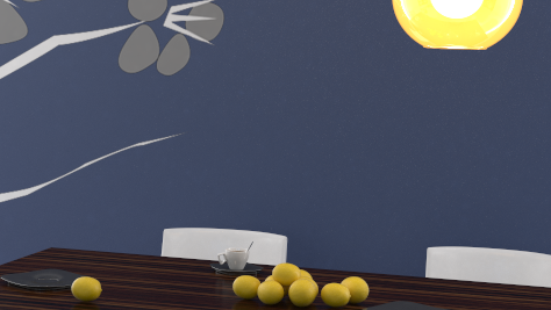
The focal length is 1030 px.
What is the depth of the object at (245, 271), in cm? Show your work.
Opposite edges: (211, 268), (261, 269)
Physical size ≈ 16.7 cm
Size in the image = √((261 - 211)² + (269 - 268)²) = 50 px
Distance from the camera = focal length · physical size / size in the image = 1030 · 16.7 / 50 = 344.0 cm
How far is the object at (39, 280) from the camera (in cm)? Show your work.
Opposite edges: (1, 278), (77, 278)
Physical size ≈ 22.9 cm
Size in the image = 77 - 1 = 76 px
Distance from the camera = focal length · physical size / size in the image = 1030 · 22.9 / 76 = 310.4 cm
